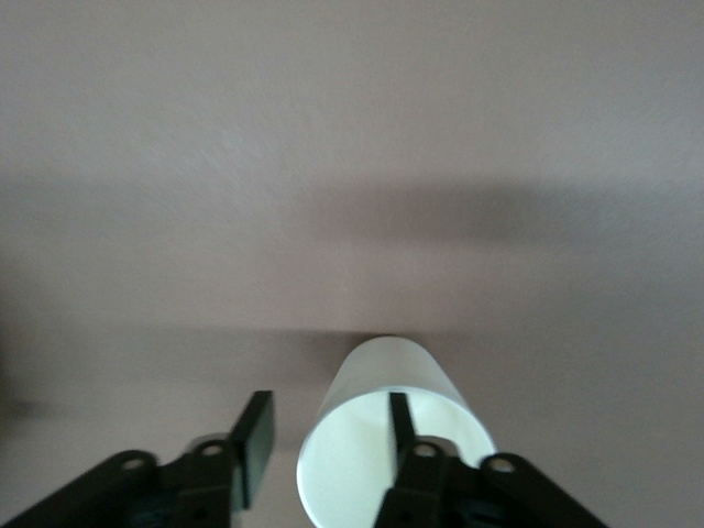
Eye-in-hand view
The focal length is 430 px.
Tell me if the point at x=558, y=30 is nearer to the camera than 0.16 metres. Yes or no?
no
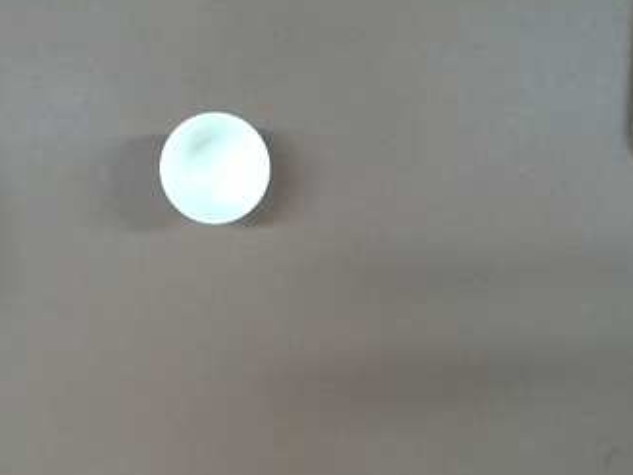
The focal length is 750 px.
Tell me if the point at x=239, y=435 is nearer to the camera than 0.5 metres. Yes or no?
no
